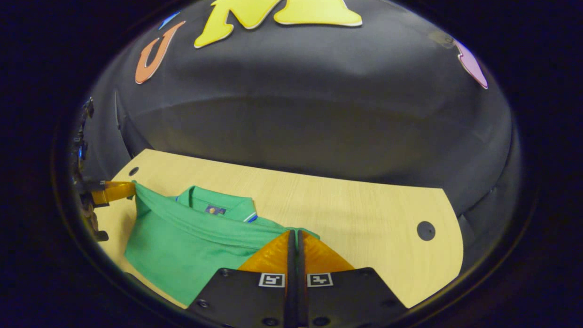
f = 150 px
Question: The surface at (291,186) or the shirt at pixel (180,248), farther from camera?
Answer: the surface at (291,186)

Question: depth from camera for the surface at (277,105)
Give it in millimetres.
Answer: 253 mm

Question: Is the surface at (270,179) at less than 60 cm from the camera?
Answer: yes

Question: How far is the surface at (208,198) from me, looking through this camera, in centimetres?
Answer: 26.5 cm

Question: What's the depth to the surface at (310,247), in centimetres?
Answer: 10.3 cm

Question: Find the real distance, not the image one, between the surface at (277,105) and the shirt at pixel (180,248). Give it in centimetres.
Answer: 33.4 cm

